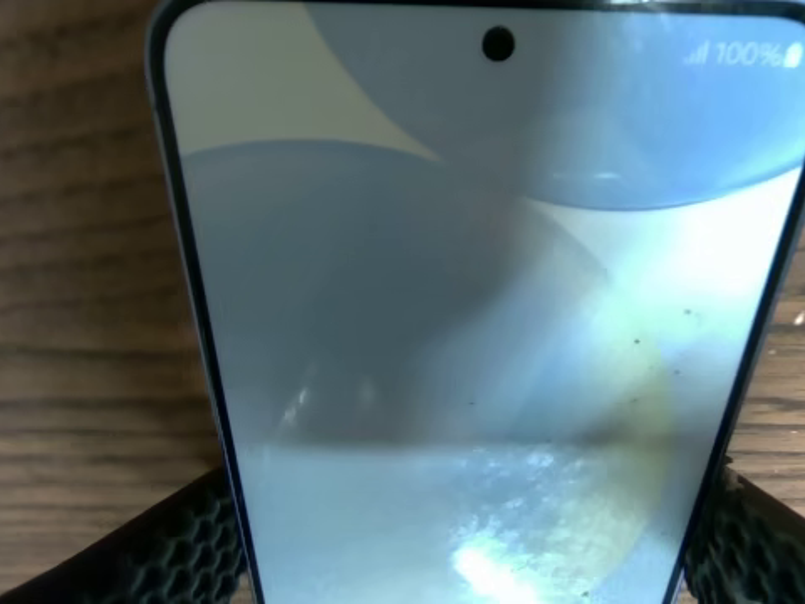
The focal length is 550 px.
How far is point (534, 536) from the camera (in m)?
0.085
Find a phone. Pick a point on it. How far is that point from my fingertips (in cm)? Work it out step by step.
Where the fingertips would meet: at (442, 496), depth ≈ 9.5 cm
Phone: at (492, 183), depth ≈ 6.1 cm
Ahead = object depth - fingertip depth = 6.1 - 9.5 = -3.4 cm
Right of the fingertips ≈ 0.6 cm
Down from the fingertips ≈ -4.7 cm
Distance = √(ahead² + right² + down²) = √((-3.4)² + 0.6² + (-4.7)²) = 5.8 cm
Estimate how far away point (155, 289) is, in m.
0.078
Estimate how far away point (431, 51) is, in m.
0.055
